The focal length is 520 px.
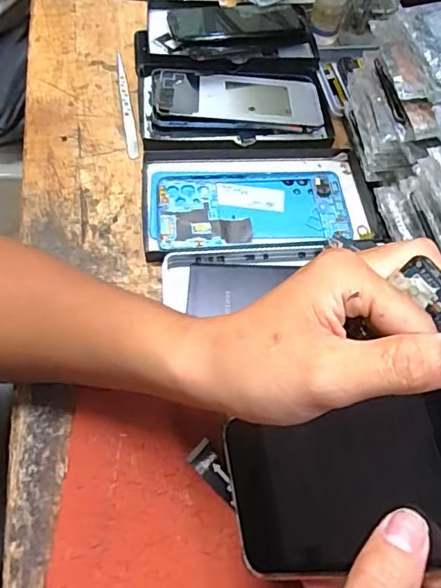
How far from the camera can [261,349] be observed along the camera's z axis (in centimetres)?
23.1

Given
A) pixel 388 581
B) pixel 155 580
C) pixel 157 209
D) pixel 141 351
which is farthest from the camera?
pixel 157 209

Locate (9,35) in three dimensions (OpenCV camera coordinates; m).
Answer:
(-0.286, -0.356, 0.679)

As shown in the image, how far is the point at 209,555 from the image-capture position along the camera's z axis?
0.32 m

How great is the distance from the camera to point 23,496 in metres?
0.33

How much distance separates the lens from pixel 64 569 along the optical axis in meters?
0.31

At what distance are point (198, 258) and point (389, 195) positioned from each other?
15.5 cm

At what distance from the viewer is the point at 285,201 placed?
43.5 centimetres

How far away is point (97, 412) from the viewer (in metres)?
0.35

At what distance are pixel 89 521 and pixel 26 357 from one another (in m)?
0.10

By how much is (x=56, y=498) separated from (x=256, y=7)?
496 mm

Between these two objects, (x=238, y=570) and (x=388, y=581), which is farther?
(x=238, y=570)

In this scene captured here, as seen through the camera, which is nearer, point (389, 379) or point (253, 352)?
point (389, 379)

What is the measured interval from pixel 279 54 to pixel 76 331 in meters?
0.36

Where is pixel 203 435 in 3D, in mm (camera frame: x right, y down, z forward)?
(-9, 83, 343)

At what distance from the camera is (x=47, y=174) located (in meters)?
0.44

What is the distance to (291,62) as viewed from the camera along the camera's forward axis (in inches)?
19.48

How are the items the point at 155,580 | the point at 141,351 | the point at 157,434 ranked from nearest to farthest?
1. the point at 141,351
2. the point at 155,580
3. the point at 157,434

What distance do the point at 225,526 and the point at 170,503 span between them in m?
0.03

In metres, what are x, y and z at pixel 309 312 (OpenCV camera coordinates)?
(0.040, 0.006, 0.230)

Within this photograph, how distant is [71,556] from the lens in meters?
0.32

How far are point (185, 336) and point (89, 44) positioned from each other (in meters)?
0.40
